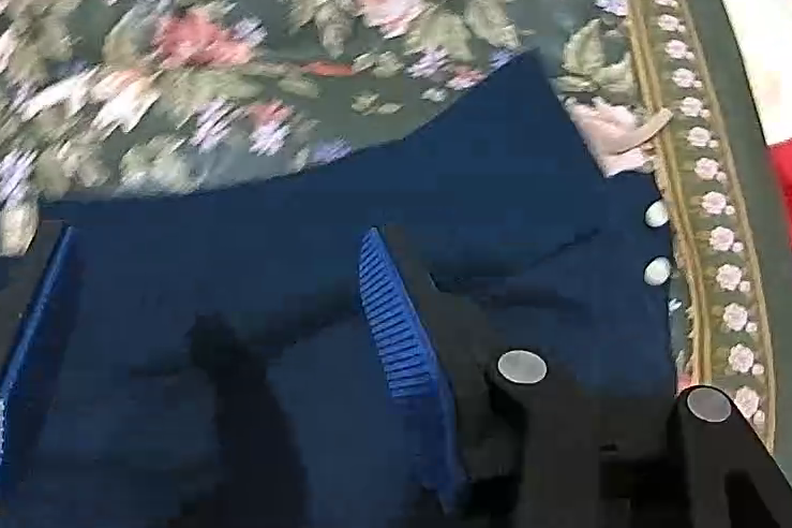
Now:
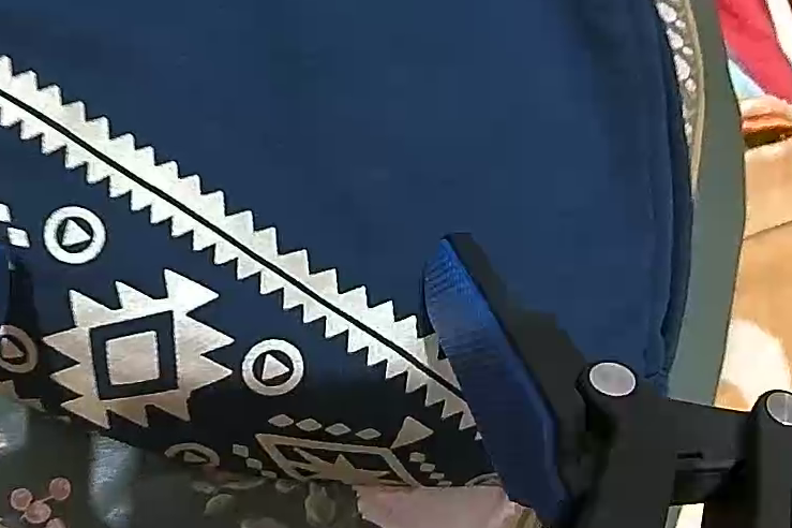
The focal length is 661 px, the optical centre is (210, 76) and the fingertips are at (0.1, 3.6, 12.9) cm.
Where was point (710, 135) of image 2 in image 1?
[783, 420]
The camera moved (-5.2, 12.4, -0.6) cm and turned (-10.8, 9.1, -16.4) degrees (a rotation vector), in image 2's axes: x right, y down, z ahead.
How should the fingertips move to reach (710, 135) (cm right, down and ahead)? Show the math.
Same point in image 1: (783, 420)
Lens distortion: too large to triangulate
Depth by eye ≈ 18.5 cm
Right of the camera ≈ 17.8 cm
Down from the camera ≈ 2.1 cm
Offset = (right, down, depth) − fingertips = (17.8, 2.1, 18.5) − (0.1, 3.6, 12.9) = (17.7, -1.5, 5.6) cm
Would closing now pinch that exact spot? no
